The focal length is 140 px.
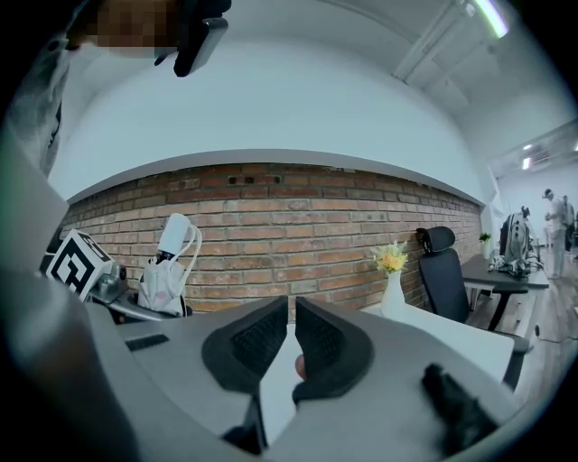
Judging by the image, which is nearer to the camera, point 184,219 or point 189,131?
point 184,219

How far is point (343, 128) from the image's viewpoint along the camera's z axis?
1.633 feet

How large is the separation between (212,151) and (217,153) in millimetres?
21

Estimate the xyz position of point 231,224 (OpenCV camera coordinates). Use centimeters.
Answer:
(-24.4, -2.5, 53.5)

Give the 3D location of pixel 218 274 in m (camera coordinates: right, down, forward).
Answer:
(-0.297, 0.181, 0.504)

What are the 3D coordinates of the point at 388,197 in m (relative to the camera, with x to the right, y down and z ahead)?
(0.562, -0.191, 0.677)

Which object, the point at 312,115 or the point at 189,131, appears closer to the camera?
the point at 189,131

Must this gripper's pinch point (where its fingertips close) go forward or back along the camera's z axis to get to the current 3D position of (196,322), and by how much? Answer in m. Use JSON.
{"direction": "back", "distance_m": 0.053}

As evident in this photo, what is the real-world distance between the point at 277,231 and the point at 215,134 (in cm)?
45.3

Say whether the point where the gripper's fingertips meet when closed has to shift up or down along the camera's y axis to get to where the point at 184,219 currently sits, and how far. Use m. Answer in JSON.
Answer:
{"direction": "up", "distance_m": 0.069}

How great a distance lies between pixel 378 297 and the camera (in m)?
0.601

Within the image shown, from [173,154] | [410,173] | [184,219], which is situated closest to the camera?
[184,219]

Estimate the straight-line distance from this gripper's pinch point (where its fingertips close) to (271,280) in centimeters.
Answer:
46.0

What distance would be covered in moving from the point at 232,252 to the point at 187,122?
1.915 feet

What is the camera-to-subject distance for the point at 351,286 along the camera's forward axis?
0.584 meters

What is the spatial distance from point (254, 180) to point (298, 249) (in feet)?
1.174

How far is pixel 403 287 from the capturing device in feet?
2.076

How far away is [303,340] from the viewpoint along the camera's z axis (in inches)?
3.59

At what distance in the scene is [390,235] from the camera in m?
0.650

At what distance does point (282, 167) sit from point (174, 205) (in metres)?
0.525

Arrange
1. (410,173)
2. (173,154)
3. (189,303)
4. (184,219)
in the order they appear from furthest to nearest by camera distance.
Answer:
(410,173) → (189,303) → (173,154) → (184,219)

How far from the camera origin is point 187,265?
0.488 m

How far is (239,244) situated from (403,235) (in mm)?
874

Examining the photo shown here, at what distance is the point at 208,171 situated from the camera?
54.2 cm

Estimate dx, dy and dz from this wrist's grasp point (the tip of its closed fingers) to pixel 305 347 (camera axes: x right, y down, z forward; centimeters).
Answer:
(1.8, 3.8, -2.0)

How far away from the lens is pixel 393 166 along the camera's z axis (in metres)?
0.542

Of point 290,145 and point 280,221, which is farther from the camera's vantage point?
point 280,221
